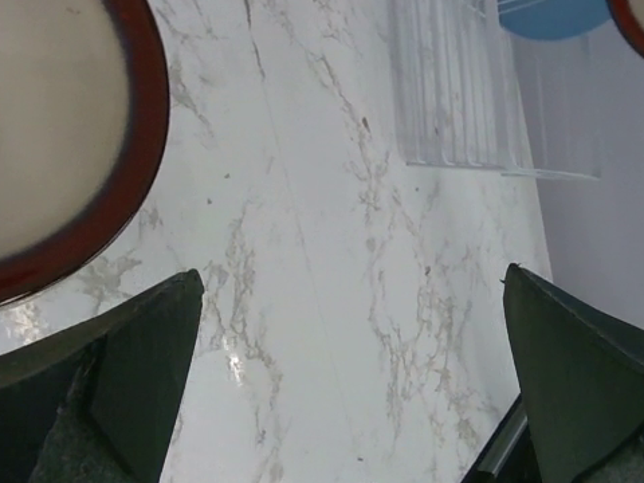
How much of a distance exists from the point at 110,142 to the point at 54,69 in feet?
0.135

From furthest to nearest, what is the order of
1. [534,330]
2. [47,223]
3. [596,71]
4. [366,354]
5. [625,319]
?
[625,319], [596,71], [366,354], [47,223], [534,330]

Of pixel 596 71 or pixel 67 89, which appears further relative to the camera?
pixel 596 71

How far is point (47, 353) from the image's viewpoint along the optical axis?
0.300 ft

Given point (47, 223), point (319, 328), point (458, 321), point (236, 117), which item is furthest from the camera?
point (458, 321)

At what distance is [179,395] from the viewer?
136 mm

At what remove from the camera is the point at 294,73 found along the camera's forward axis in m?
0.397

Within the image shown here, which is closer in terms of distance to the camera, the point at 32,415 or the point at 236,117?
the point at 32,415

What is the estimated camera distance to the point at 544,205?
848 millimetres

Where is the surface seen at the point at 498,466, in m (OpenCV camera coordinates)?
(0.205, 0.261, 0.609)

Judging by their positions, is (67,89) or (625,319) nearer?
(67,89)

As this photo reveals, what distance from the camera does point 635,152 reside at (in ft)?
2.426

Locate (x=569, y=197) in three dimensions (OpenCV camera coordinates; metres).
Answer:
(0.399, -0.070, 0.819)

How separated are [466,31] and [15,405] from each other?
0.657m

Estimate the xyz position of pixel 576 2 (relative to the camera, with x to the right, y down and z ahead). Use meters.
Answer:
(0.304, -0.286, 0.591)

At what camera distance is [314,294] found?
40.2 cm

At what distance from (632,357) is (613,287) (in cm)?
85.0

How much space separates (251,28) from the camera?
1.204 feet

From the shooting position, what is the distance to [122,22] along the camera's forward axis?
0.862ft

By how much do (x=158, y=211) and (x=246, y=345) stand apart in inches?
4.14

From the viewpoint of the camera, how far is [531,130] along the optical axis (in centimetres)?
78.6

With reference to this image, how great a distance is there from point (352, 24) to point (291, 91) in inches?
4.39

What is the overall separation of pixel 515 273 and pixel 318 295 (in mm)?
276
